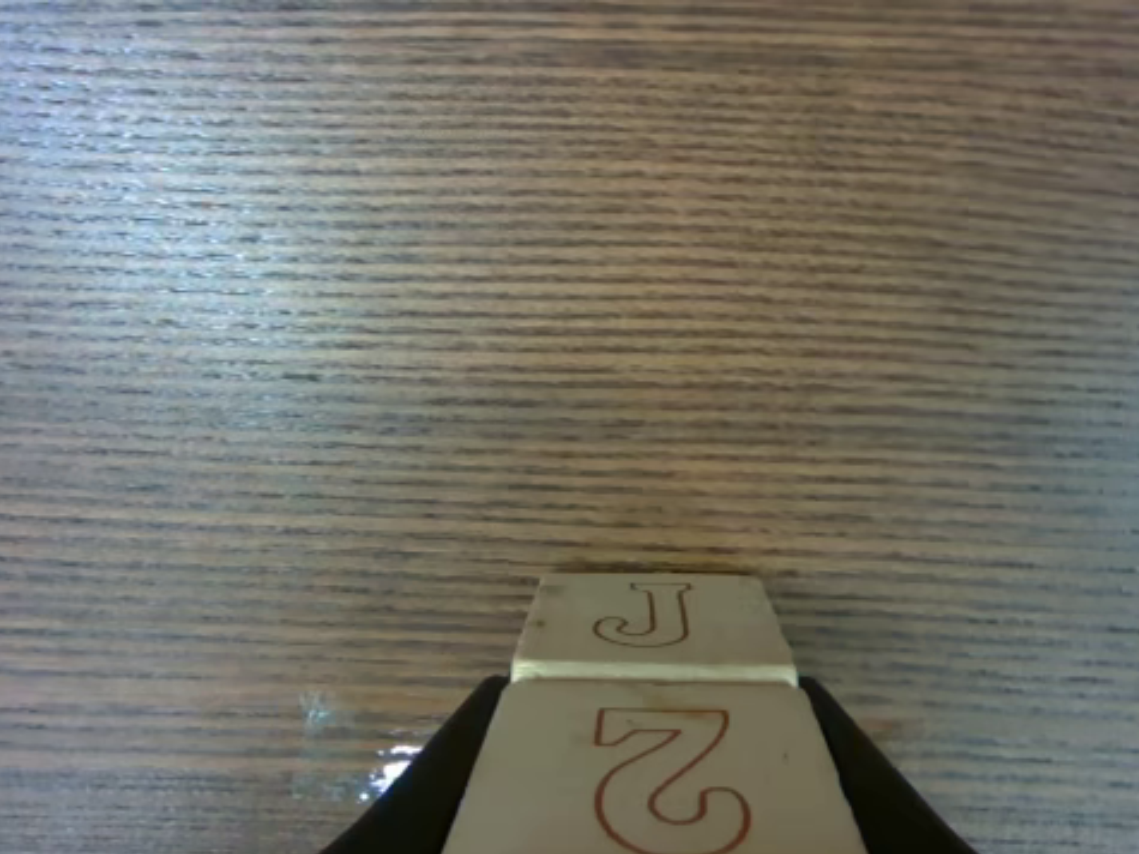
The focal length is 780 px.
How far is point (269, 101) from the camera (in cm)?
9.9
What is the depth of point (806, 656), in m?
0.113
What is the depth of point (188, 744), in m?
0.114
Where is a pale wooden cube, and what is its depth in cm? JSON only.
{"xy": [631, 771], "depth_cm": 6.7}
